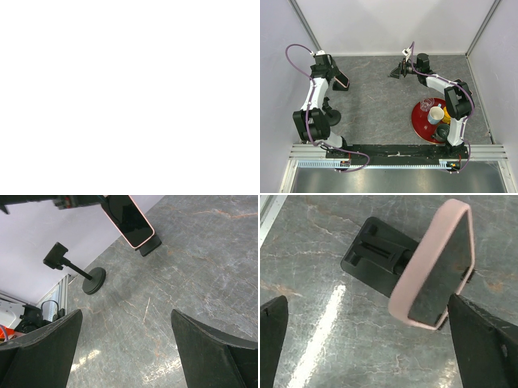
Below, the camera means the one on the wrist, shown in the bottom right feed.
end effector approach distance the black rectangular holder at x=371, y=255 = 11.5 centimetres.
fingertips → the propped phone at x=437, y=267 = 4.7 centimetres.
